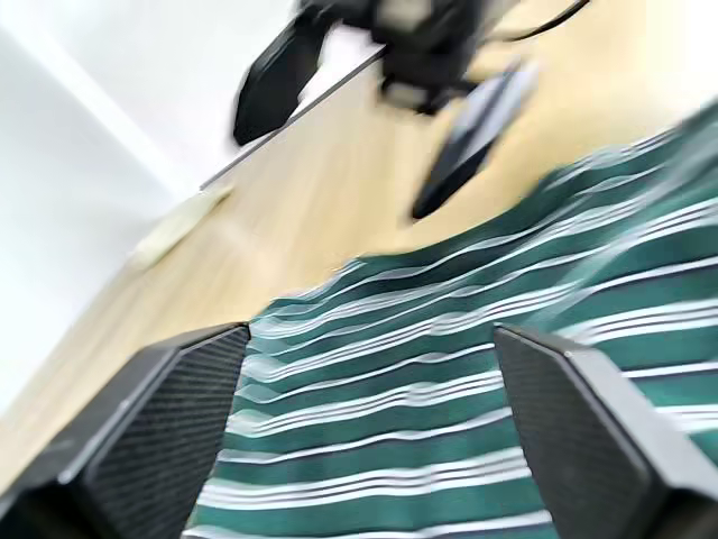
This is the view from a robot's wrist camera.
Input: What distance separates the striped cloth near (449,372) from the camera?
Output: I'd say 16.4 cm.
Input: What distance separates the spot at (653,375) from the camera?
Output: I'd say 11.7 cm.
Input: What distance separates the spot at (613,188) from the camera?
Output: I'd say 17.3 cm.
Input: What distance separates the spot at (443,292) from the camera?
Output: I'd say 19.9 cm.
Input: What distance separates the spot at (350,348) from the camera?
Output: I'd say 21.2 cm.
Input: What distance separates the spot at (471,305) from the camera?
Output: I'd say 18.1 cm.
